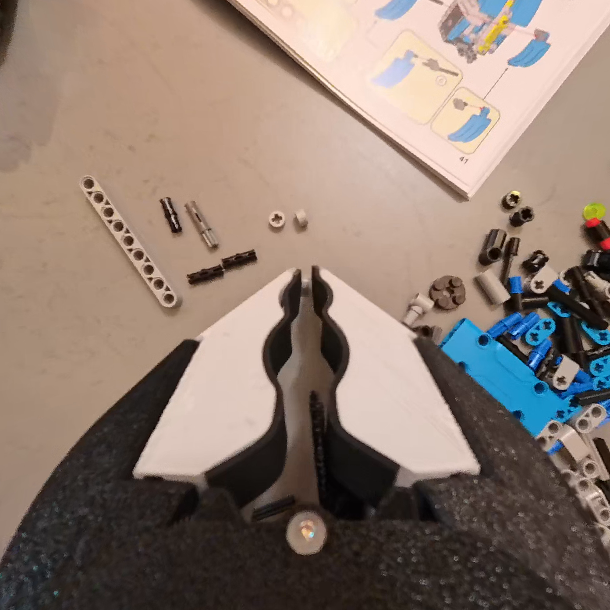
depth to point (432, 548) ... 4.9 cm
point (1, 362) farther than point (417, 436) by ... 9.6 cm
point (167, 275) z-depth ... 16.7 cm
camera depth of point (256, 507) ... 16.0 cm
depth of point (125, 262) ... 16.8 cm
